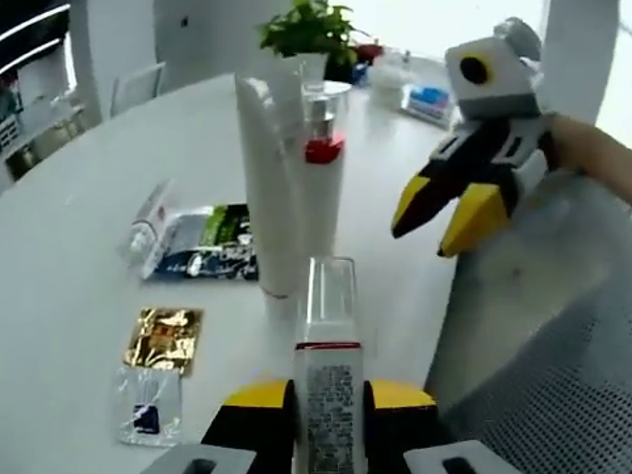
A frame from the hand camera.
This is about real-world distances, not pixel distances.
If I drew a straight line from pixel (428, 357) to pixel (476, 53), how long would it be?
About 9 in

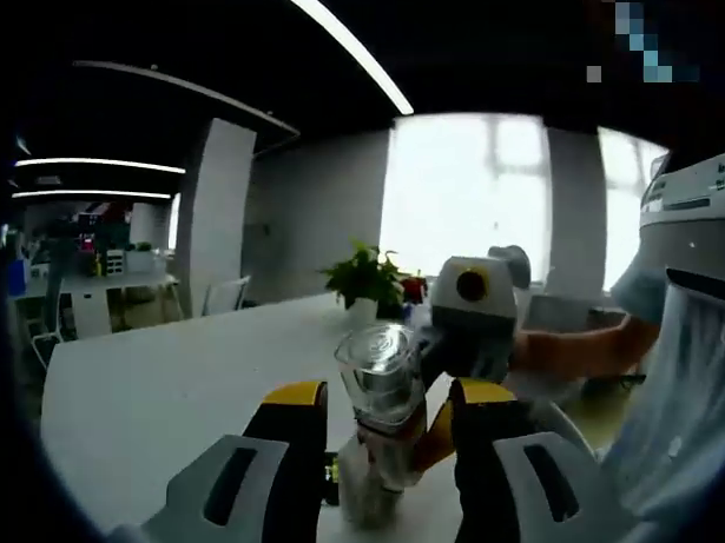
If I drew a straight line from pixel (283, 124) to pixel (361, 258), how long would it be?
About 97 in

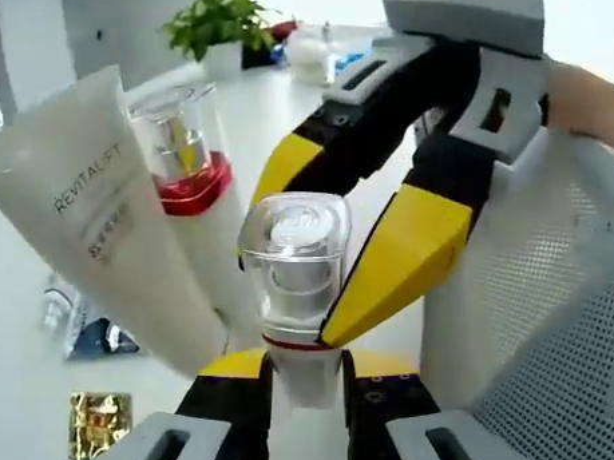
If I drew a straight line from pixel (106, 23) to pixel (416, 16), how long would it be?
About 122 in

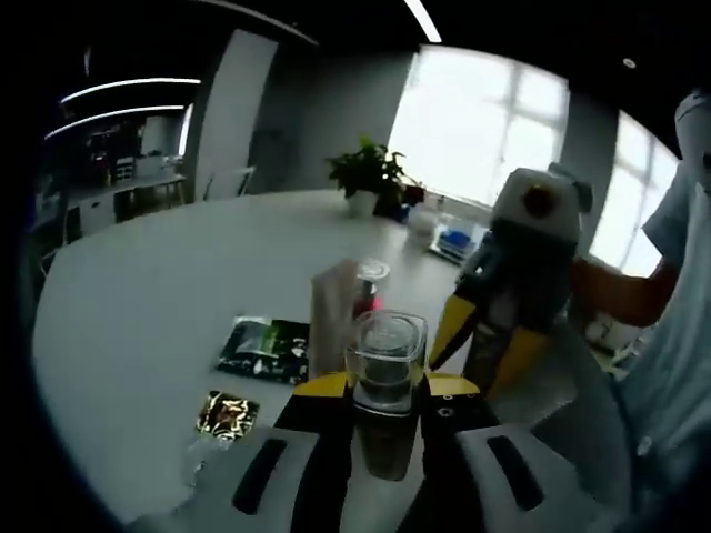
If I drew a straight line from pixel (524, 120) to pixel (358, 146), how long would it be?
About 71 in

